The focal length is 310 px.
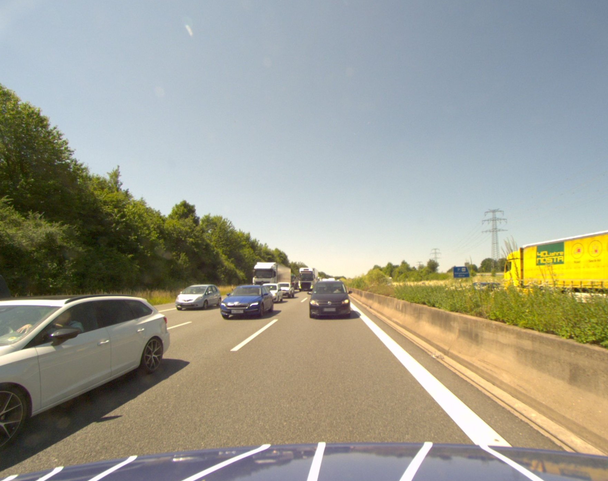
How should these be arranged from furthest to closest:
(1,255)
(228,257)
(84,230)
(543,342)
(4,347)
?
1. (228,257)
2. (84,230)
3. (1,255)
4. (4,347)
5. (543,342)

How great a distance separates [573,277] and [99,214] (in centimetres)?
3362

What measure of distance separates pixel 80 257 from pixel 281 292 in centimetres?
1327

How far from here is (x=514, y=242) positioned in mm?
6096

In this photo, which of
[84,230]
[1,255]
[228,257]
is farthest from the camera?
[228,257]

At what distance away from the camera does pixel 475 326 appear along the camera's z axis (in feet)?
18.1

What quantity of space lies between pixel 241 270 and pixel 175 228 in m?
19.7

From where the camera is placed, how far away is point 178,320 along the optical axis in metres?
14.6

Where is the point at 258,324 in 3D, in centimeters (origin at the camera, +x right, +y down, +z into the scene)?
(-180, 345, 1262)

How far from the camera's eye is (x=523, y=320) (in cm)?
420

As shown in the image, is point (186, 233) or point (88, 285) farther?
point (186, 233)

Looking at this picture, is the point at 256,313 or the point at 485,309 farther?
the point at 256,313

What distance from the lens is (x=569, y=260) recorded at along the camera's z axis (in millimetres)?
17153

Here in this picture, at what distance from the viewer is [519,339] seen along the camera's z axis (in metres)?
4.06

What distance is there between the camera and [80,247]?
21834 mm

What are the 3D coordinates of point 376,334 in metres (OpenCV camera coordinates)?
(2.30, 2.93, 9.40)

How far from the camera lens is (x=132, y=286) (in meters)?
29.3

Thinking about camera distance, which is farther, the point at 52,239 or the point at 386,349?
the point at 52,239

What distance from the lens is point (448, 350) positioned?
6083mm

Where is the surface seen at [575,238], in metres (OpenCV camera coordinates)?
(15.24, -0.12, 16.90)

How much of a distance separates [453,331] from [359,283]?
22058 millimetres

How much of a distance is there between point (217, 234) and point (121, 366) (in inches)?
2409

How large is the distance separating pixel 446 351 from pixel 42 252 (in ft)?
71.0
